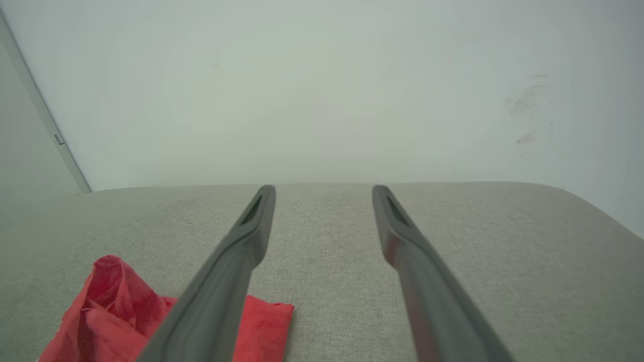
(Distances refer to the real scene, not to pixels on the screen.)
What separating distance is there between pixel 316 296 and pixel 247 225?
0.193 m

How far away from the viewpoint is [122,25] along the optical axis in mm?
629

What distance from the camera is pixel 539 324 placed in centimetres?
20.2

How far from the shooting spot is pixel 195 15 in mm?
589

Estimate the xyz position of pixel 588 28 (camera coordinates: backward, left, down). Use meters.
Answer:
(-0.461, -0.542, -0.298)

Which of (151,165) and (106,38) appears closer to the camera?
(106,38)

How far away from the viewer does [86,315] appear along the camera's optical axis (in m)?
0.165

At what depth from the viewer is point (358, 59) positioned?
565 millimetres

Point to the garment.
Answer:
(121, 311)

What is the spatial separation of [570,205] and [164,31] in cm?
92.0

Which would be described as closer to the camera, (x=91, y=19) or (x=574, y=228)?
(x=574, y=228)

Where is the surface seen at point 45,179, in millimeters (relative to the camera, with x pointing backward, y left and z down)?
(-782, 923, 14)

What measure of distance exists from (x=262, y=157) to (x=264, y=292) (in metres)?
0.502

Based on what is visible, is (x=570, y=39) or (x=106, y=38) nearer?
(x=570, y=39)

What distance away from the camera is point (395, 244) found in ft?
0.270

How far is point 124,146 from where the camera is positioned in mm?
797

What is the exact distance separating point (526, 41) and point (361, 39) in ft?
1.120

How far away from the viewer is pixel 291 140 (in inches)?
26.56
